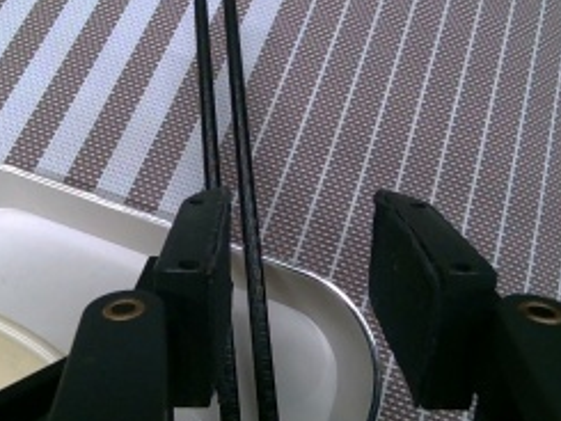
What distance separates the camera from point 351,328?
0.145 meters

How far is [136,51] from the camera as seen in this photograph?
0.188 metres

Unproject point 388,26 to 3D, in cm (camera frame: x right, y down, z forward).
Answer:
(4.3, -7.3, 20.0)

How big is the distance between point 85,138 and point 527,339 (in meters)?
0.154

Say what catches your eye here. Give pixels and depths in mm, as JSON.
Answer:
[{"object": "metal tray", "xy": [326, 328], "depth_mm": 152}]

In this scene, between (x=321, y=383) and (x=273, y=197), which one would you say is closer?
(x=321, y=383)

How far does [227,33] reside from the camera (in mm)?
190

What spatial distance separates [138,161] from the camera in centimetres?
17.2

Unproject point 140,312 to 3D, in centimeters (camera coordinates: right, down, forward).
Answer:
(-2.0, 1.4, 7.0)

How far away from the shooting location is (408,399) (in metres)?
0.152

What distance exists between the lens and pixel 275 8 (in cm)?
19.9

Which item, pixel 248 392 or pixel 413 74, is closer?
pixel 248 392

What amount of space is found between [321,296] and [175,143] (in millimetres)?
75

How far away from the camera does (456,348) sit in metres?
0.077

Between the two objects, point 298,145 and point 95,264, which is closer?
point 95,264

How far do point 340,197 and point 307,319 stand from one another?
0.143 ft

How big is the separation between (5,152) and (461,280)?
6.24 inches

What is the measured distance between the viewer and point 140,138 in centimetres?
17.5
